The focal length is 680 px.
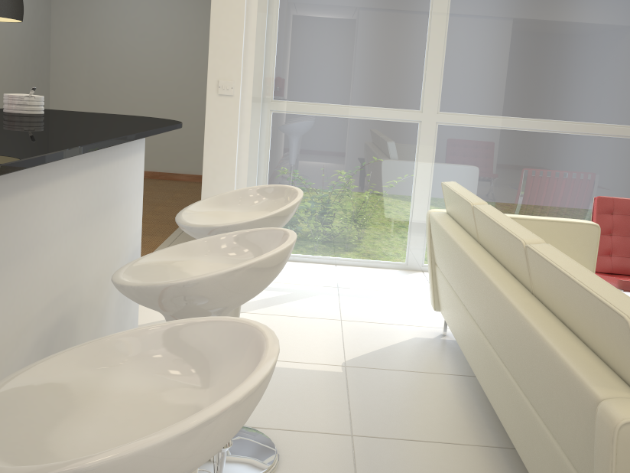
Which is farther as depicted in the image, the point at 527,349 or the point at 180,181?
the point at 180,181

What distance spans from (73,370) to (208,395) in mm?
241

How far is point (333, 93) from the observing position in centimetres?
521

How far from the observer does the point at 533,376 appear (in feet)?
6.84

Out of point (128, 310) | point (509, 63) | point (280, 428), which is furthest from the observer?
point (509, 63)

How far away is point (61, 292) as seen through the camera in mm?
1710

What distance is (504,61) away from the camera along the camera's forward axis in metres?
5.15

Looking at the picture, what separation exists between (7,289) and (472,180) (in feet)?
14.5

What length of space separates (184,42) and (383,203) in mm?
4923

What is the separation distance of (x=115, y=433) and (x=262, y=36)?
4.50m

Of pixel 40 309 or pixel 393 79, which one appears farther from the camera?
pixel 393 79

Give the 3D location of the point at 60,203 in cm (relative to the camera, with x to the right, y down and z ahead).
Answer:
(-62, -8, 164)

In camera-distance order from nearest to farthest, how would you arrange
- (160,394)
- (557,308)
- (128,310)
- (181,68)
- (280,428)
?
(160,394) → (557,308) → (128,310) → (280,428) → (181,68)

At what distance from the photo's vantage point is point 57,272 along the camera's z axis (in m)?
1.67

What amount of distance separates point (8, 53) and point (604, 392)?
8.02 metres

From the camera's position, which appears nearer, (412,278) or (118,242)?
(118,242)

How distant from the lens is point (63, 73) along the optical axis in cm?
912

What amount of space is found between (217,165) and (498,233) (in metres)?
2.98

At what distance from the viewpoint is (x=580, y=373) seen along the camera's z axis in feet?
5.51

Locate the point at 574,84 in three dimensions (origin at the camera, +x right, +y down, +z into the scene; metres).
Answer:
(2.00, -1.17, 5.19)

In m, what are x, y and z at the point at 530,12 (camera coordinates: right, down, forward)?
(1.64, -1.70, 5.08)

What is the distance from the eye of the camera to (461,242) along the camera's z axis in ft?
10.1

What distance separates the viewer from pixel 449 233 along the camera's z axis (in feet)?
10.7
